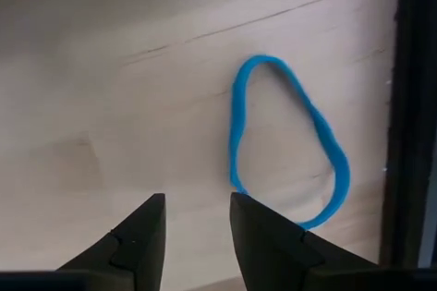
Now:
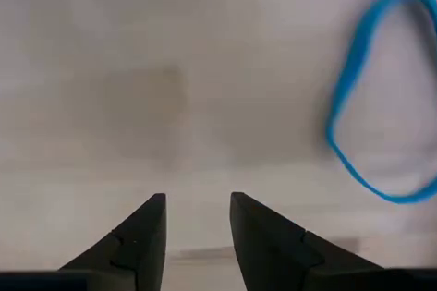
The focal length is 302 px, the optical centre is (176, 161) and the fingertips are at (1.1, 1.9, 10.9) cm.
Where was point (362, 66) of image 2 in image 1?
[244, 112]
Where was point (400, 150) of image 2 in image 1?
[296, 181]
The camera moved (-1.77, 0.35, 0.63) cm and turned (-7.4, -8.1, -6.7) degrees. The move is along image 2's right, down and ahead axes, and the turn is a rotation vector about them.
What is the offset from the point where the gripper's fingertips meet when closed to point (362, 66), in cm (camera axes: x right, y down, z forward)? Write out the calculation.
Same point in image 1: (244, 112)
Lens distortion: small
Without the rotation = (244, 112) rotated by (7.4, 8.1, 6.7) degrees = (302, 79)
Parallax in x = 302 − 362 = -60 px
Pixels from centre = 302 − 176 = 126 px
Depth = (focal length × move right − pixels from centre × move ahead) / parallax = (302 × (-1.77) − 126 × 0.63) / (-60) = (-534.54 − 79.38) / (-60) = -613.92 / (-60) = 10.2 cm
Right of the camera = (x − centre x) × depth / focal length = (362 − 176) × 10.2 / 302 = 6.3 cm
Down from the camera = (y − centre y) × depth / focal length = (66 − 161) × 10.2 / 302 = -3.2 cm
From the fingertips = (right, down, depth) − fingertips = (6.3, -3.2, 10.2) − (1.1, 1.9, 10.9) = (5.2, -5.1, -0.7) cm
If I closed now, would that point be between the fingertips? no
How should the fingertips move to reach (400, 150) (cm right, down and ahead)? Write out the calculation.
Same point in image 1: (296, 181)
Lens distortion: small
Without the rotation = (296, 181) rotated by (7.4, 8.1, 6.7) degrees = (347, 159)
Parallax in x = 347 − 400 = -53 px
Pixels from centre = 347 − 176 = 171 px
Depth = (focal length × move right − pixels from centre × move ahead) / parallax = (302 × (-1.77) − 171 × 0.63) / (-53) = (-534.54 − 107.73) / (-53) = -642.27 / (-53) = 12.1 cm
Right of the camera = (x − centre x) × depth / focal length = (400 − 176) × 12.1 / 302 = 9.0 cm
Down from the camera = (y − centre y) × depth / focal length = (150 − 161) × 12.1 / 302 = -0.4 cm
From the fingertips = (right, down, depth) − fingertips = (9.0, -0.4, 12.1) − (1.1, 1.9, 10.9) = (7.9, -2.3, 1.2) cm
If I closed now, would that point be between the fingertips? no
